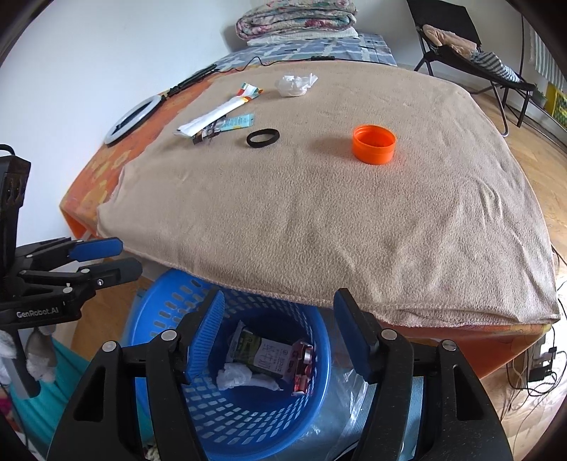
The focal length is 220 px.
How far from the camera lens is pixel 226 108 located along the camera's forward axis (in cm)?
30.2

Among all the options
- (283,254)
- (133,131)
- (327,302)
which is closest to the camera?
(327,302)

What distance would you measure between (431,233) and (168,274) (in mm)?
296

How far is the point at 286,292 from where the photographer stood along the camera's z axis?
164 mm

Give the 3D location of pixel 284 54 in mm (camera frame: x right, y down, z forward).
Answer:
(23, -754, 674)

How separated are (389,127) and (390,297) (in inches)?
8.57

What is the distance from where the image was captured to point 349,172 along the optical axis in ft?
0.66

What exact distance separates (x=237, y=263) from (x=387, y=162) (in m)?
0.18

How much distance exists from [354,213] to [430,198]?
0.08 meters

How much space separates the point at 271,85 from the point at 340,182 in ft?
1.04

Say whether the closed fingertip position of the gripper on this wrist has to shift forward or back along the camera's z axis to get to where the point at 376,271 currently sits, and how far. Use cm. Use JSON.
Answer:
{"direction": "forward", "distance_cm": 2.1}

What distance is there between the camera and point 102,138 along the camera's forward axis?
22.66 inches

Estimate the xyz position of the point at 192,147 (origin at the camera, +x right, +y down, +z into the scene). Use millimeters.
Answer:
(-129, -133, 292)

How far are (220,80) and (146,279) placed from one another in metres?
0.62

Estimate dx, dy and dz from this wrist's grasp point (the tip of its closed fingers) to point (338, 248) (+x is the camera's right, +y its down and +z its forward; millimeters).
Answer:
(45, -27, 36)

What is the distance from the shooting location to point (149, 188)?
268mm

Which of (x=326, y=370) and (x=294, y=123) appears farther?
(x=294, y=123)

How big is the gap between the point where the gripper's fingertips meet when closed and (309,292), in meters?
0.04

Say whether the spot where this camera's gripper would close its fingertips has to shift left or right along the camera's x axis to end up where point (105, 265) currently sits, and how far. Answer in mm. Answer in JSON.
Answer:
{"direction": "left", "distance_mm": 124}

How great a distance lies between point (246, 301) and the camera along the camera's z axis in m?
0.38

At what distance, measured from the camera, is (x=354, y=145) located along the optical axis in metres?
0.20

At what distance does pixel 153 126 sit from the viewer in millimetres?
444

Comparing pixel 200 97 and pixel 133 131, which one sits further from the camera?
pixel 133 131

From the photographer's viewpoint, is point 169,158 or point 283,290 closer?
point 283,290

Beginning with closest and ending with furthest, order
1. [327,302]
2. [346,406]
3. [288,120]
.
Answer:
[327,302], [288,120], [346,406]

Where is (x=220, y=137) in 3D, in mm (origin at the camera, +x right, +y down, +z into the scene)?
(-85, -142, 287)

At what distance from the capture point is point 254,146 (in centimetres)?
25.1
